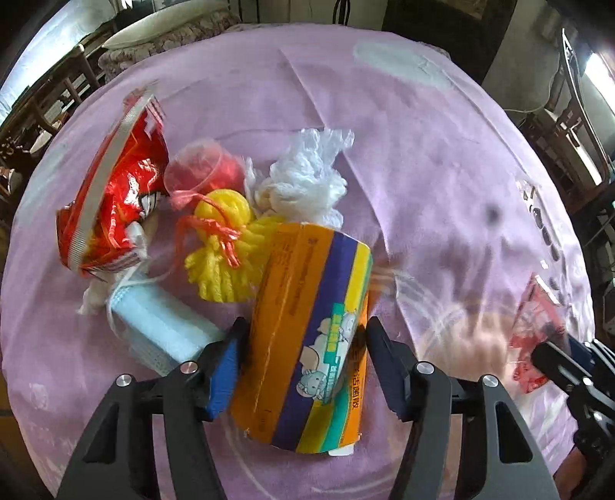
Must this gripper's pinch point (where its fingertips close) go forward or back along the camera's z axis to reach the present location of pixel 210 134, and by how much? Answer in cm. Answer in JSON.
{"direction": "forward", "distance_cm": 3.1}

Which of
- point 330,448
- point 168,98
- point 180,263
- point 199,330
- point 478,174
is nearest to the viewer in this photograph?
point 330,448

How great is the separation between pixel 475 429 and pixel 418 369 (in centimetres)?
3.3

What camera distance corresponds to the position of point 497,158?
17.2 cm

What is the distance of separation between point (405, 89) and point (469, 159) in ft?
0.37

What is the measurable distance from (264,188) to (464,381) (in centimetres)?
12.6

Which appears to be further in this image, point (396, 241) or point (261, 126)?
point (261, 126)

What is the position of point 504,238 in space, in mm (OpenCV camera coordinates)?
(157, -19, 141)

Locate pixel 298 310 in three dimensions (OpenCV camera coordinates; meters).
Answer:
(-0.004, 0.018, 0.087)

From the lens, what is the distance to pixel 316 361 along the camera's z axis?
84 millimetres

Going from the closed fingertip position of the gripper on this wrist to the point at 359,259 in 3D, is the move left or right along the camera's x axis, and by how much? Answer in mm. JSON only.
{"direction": "right", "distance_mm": 20}

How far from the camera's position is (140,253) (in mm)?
104

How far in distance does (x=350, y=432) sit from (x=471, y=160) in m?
0.23

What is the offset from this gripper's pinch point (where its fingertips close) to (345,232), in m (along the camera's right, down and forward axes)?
(0.021, -0.052, 0.001)

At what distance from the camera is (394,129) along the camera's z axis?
0.554ft

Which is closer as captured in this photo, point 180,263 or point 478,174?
point 180,263

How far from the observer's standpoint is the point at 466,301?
0.410 ft

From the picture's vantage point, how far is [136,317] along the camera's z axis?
91mm

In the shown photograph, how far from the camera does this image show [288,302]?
8.9cm

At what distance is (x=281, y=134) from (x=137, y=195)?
0.11 meters

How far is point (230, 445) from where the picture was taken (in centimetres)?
9.6

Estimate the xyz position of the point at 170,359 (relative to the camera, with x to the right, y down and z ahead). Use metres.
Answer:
(-0.064, 0.044, 0.089)

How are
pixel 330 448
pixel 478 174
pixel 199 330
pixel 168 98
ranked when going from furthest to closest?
pixel 168 98, pixel 478 174, pixel 199 330, pixel 330 448

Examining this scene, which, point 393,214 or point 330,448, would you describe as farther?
point 393,214

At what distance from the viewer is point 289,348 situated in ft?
0.28

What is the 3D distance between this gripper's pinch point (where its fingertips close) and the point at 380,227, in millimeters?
70
